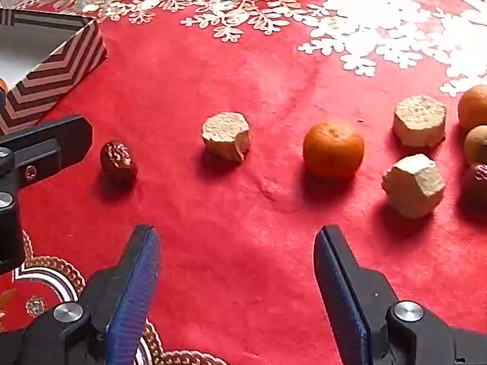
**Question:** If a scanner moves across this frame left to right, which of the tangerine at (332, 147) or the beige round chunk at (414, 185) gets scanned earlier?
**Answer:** the tangerine

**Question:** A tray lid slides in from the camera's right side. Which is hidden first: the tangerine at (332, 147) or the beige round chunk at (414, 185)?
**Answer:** the beige round chunk

